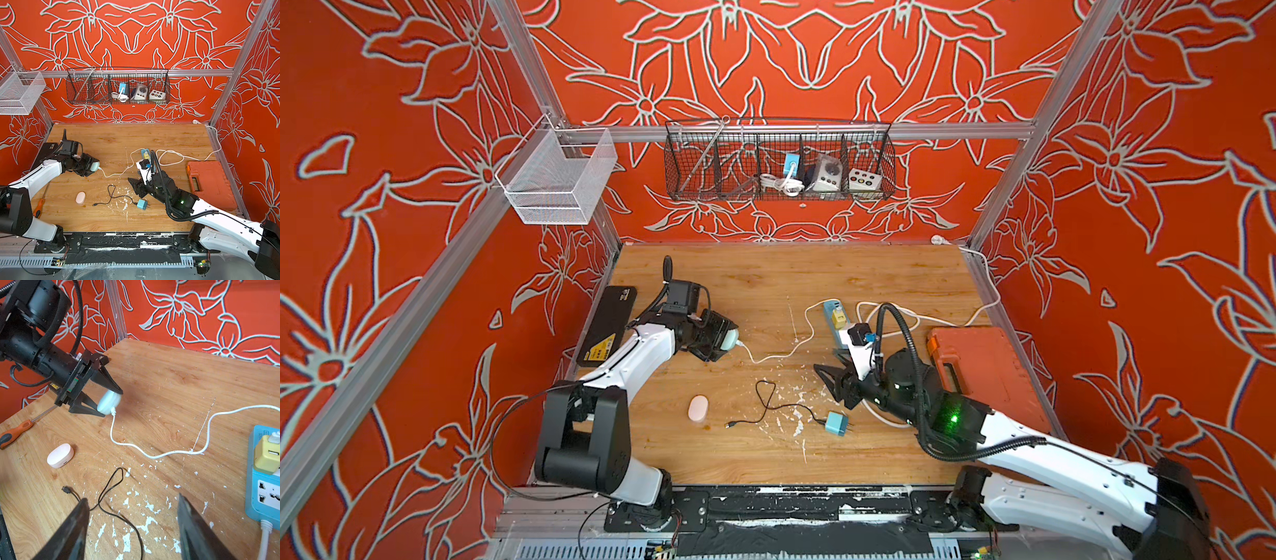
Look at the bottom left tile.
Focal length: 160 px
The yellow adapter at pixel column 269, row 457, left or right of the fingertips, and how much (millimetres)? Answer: 195 millimetres right
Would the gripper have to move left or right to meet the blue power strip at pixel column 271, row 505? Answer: right
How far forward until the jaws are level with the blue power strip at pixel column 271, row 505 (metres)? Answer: 0.090 metres
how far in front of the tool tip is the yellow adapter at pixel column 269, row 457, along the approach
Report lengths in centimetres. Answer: 11.8 centimetres
